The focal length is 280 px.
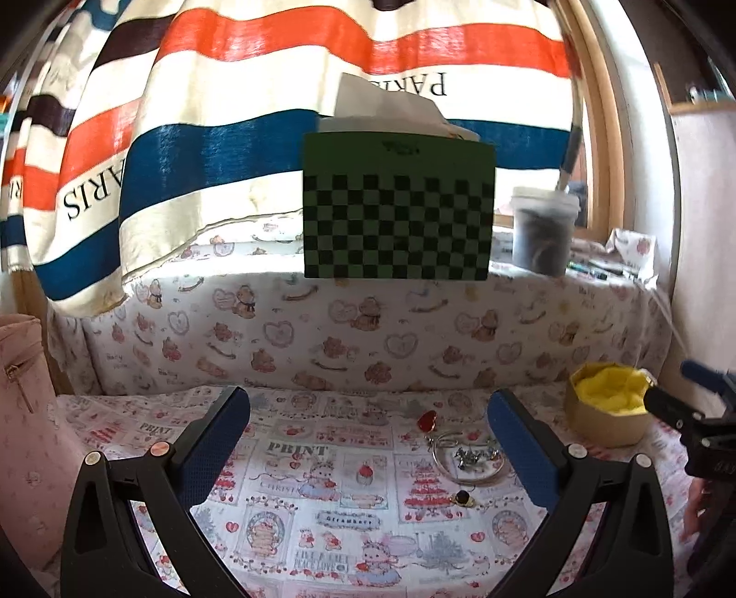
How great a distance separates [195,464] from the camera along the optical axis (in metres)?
0.061

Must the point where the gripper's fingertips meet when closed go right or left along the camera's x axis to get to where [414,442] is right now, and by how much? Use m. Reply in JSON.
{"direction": "right", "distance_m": 0.045}

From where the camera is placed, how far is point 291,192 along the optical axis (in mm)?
247

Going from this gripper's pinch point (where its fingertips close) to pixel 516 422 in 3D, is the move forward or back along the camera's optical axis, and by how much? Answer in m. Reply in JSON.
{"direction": "back", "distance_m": 0.052}

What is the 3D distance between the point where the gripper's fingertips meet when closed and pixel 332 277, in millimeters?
140

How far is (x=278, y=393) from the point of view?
30.5 cm

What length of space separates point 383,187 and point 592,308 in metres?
0.299

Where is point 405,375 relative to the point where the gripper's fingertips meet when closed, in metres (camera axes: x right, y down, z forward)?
(0.045, 0.043, 0.184)

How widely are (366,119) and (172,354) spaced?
0.349 metres

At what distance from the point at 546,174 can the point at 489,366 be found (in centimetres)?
26.2

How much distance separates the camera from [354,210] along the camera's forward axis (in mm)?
230

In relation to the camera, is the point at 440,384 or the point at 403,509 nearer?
the point at 403,509

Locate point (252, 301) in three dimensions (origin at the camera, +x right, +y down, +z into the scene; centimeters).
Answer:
(-12.0, -0.6, 28.2)

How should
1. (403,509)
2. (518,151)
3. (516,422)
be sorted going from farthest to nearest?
1. (518,151)
2. (403,509)
3. (516,422)

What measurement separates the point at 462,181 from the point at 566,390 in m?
0.263

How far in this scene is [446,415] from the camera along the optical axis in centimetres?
27.6

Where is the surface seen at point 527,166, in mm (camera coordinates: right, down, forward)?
(208, -181, 288)

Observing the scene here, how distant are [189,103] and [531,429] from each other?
30.8 cm

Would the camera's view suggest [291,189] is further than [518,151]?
No

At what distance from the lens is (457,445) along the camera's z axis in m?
0.232

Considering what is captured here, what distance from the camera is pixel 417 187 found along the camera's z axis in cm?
22.3

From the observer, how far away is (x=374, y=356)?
0.998ft

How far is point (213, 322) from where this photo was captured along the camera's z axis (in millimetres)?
290

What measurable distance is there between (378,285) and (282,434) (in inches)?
6.79

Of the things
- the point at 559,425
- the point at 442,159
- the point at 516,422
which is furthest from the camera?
the point at 559,425

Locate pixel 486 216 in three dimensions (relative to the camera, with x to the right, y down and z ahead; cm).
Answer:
(11.0, -8.3, 23.3)

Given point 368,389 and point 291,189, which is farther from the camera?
point 368,389
